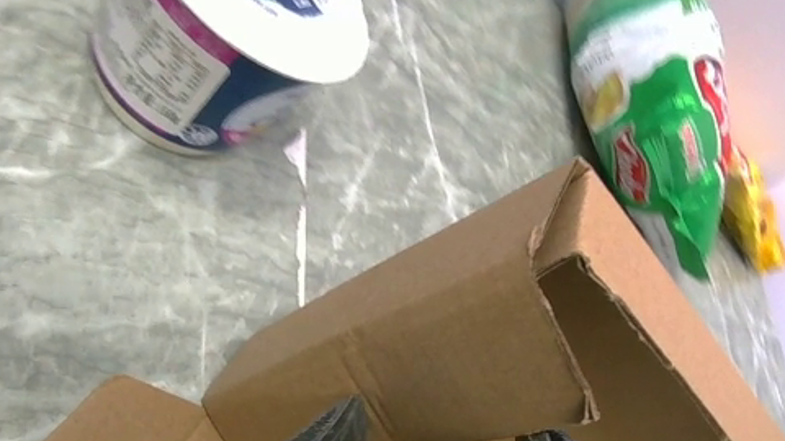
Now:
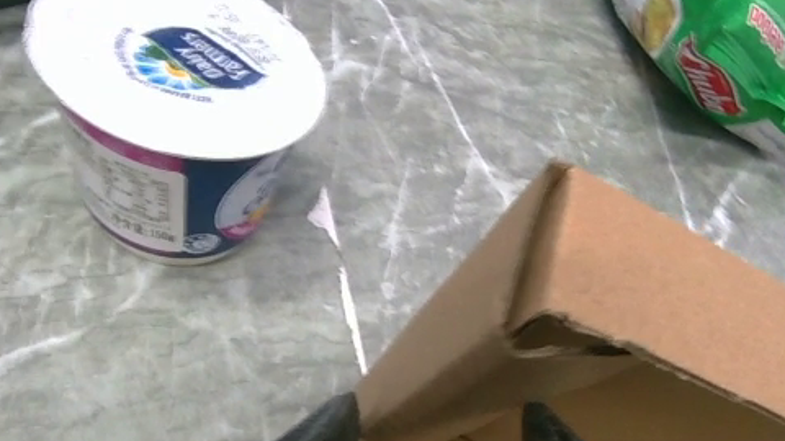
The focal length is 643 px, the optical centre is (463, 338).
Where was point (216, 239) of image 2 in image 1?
[214, 137]
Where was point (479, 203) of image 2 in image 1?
[428, 196]
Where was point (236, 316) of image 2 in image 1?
[201, 213]
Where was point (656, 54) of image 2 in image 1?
[595, 129]
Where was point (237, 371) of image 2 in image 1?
[191, 265]
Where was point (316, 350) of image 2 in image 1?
[265, 271]
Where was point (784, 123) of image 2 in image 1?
[673, 223]
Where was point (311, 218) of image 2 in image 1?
[286, 151]
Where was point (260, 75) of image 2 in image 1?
[318, 11]
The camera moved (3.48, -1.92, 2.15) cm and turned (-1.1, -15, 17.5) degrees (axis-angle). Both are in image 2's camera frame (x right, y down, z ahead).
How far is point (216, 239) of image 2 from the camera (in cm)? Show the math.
Same point in image 1: (214, 137)
Lens distortion: small
With the camera's turn undone = (214, 137) rotated by (1.1, 15, -17.5) degrees = (344, 193)
Disparity in x = 344 - 216 = 128 px
Pixels from centre = 344 - 463 = -119 px
Depth = (focal length * move right - pixels from centre * move ahead) / disparity = (643 * 3.48 - (-119) * 2.15) / 128 = (2237.64 - (-255.85)) / 128 = 2493.49 / 128 = 19.5 cm
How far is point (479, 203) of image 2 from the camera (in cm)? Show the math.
Same point in image 1: (428, 196)
Lens distortion: small
With the camera's turn undone = (428, 196) rotated by (1.1, 15, -17.5) degrees = (552, 173)
Disparity in x = 552 - 479 = 73 px
Pixels from centre = 552 - 463 = 89 px
Depth = (focal length * move right - pixels from centre * move ahead) / disparity = (643 * 3.48 - 89 * 2.15) / 73 = (2237.64 - 191.35) / 73 = 2046.29 / 73 = 28.0 cm
